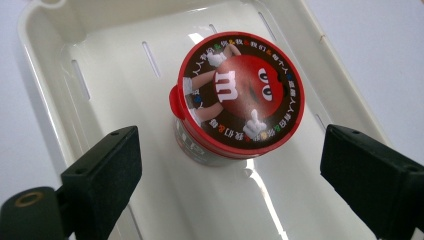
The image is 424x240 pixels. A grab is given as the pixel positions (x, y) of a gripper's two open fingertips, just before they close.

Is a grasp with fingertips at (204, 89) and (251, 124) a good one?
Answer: No

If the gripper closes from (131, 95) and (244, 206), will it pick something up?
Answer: No

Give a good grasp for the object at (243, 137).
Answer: [[175, 57], [281, 156]]

